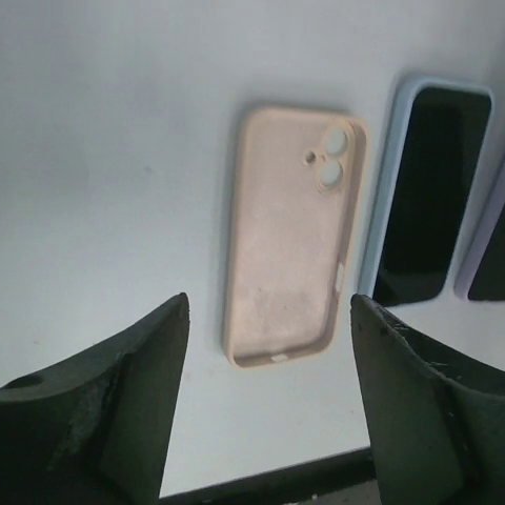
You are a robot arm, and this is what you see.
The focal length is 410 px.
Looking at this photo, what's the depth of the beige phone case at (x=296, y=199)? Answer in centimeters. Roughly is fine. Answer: around 23cm
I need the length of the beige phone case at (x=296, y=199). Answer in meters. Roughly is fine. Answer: around 0.16m
